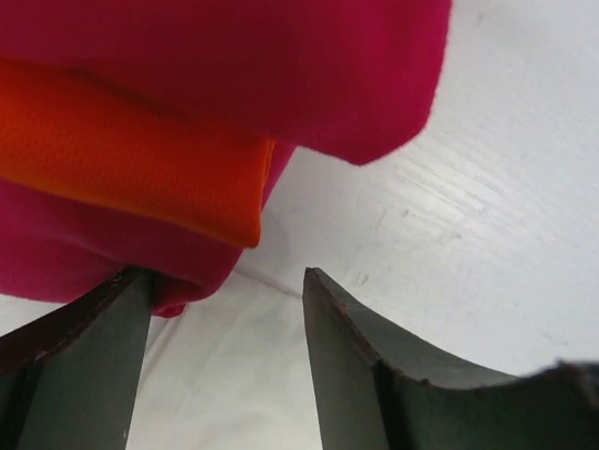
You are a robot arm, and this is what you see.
The camera depth at the spot at <156, 374> is one hundred seventy-three millimetres.
From the viewpoint, the spot at <474, 4> is farther than the spot at <110, 228> by approximately forty-two millimetres.
The estimated depth of the spot at <594, 434> from the camera is thirty-four millimetres.
The spot at <388, 442> has a depth from the camera of sixty-four millimetres.
A string stretched from the spot at <474, 4> to the spot at <388, 442> would measure one hundred forty-four millimetres.
The distance between the lens and the spot at <106, 108> is eighty-four millimetres.
As the crow flies, the spot at <594, 434> to the spot at <156, 374> is one hundred sixty-three millimetres.
Measured point to point, the spot at <106, 108> and the spot at <110, 228> are forty-two millimetres apart.
